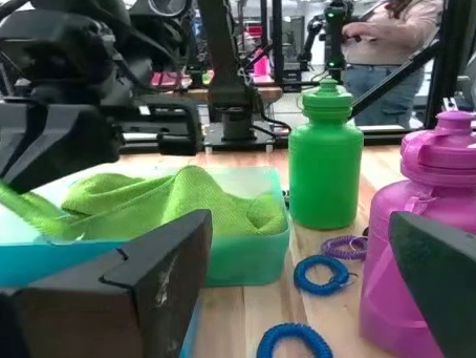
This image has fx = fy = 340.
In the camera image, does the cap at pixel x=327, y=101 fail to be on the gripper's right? No
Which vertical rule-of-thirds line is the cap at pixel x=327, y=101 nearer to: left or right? Right
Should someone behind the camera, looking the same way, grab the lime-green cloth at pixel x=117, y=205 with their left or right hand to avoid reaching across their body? Left
